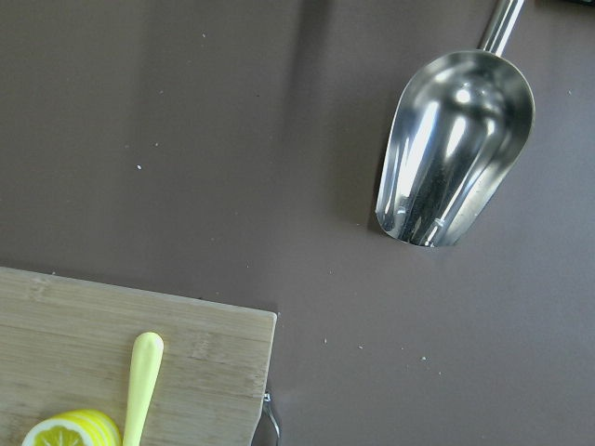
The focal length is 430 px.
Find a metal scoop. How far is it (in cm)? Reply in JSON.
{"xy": [466, 109], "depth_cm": 31.9}
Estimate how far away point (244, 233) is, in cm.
34.8
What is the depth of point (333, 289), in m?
0.347
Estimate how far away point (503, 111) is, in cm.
31.6
